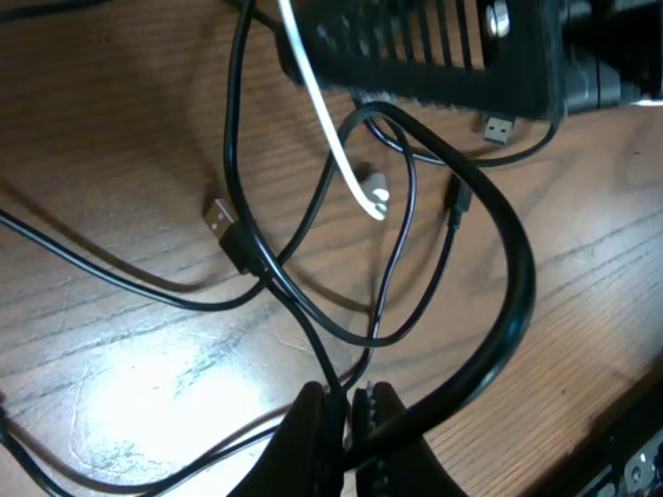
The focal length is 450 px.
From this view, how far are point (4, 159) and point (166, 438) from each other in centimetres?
11.9

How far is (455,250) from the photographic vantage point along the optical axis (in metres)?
0.24

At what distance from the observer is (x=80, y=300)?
166 mm

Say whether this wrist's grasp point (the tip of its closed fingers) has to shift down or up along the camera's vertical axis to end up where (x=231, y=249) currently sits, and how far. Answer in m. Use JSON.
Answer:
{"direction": "up", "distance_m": 0.034}

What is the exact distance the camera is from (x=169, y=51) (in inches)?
6.65

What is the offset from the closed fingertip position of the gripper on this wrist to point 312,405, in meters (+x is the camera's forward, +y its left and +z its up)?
(-0.015, 0.006, 0.006)

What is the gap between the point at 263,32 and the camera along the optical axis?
0.18 metres

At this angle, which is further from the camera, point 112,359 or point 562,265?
point 562,265

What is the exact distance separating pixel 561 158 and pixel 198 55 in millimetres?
217

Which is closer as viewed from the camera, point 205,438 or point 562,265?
point 205,438

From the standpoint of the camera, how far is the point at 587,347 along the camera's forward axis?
304 mm

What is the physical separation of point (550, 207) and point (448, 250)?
87mm

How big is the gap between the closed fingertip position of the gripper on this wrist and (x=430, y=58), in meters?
0.08

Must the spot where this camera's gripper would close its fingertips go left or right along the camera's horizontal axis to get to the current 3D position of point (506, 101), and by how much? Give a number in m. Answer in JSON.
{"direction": "right", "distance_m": 0.037}

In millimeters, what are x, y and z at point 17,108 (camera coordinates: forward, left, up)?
(151, 103, 46)

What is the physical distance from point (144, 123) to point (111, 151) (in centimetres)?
1.6

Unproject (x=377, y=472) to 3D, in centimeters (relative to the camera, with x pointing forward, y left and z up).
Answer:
(7.0, -0.7, -3.5)

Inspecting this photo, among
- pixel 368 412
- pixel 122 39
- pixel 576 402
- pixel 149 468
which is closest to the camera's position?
pixel 368 412

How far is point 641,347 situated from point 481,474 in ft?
0.57

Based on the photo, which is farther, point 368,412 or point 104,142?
point 104,142

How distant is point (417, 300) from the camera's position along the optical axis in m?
0.23

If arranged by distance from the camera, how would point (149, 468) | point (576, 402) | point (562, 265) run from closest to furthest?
point (149, 468) < point (562, 265) < point (576, 402)

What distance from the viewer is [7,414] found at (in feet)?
0.52

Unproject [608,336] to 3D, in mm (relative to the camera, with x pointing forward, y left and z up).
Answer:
(314, -200, -63)

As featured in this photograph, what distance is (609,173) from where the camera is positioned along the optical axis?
0.29 meters

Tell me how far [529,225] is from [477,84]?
0.18 meters

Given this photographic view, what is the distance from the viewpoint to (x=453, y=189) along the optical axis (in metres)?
0.23
